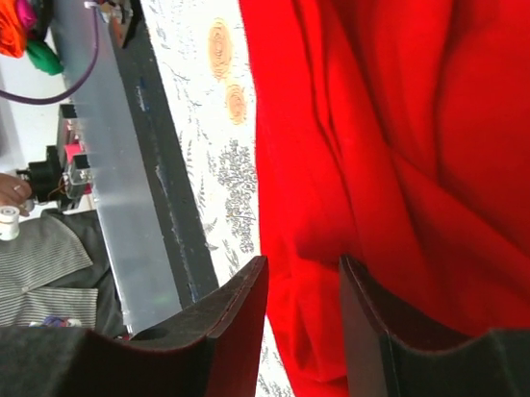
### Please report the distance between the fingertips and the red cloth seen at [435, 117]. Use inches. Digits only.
2.9

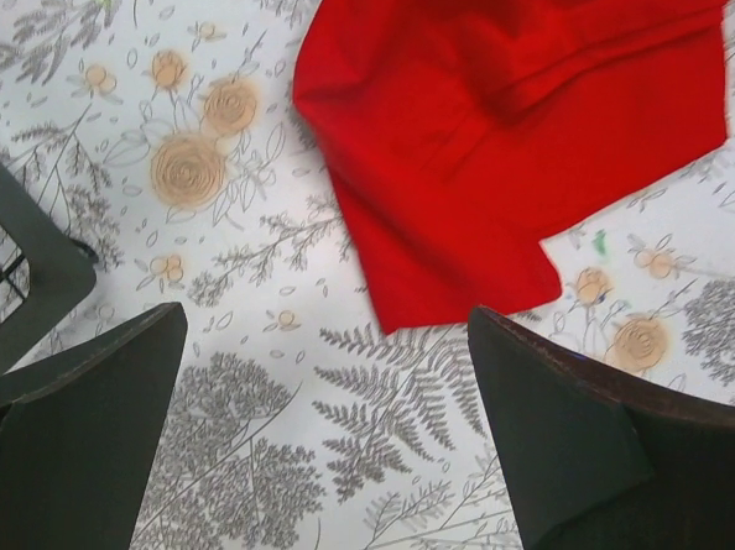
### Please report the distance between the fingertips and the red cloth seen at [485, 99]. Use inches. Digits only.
5.7

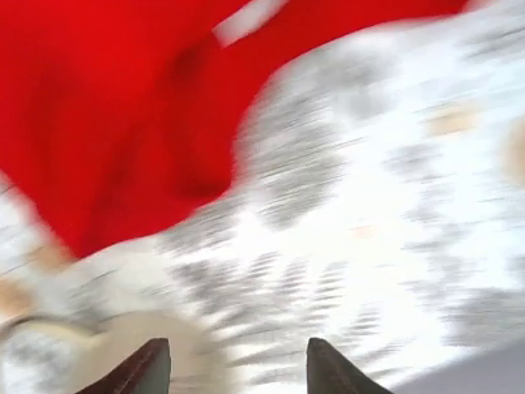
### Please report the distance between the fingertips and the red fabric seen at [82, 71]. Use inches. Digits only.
5.3

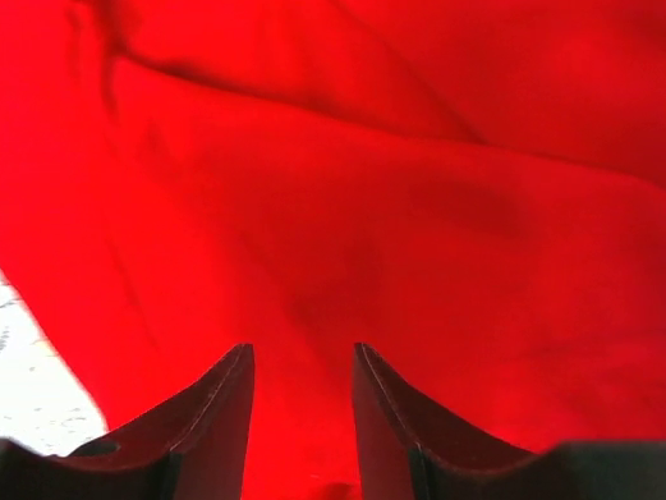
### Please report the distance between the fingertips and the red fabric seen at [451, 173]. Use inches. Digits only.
2.8

